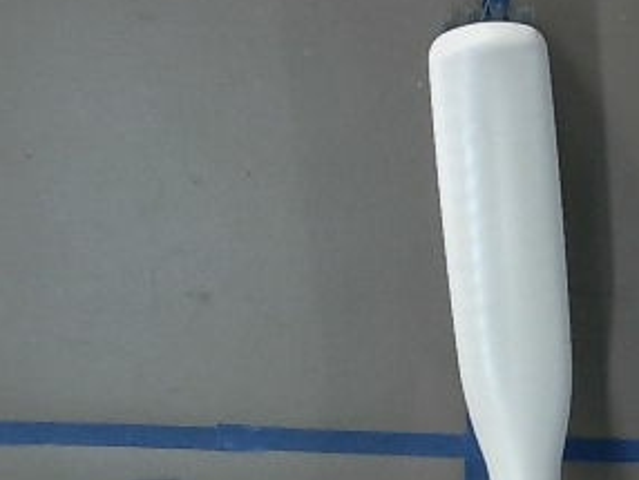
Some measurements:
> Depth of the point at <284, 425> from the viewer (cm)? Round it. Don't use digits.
forty-two centimetres
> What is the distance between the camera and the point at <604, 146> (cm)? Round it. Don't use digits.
thirty-seven centimetres
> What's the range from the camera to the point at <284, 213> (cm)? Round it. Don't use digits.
forty centimetres
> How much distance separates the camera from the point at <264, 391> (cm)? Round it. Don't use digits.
forty-two centimetres
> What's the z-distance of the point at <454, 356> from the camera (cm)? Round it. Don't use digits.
forty centimetres
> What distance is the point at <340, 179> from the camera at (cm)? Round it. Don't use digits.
thirty-nine centimetres
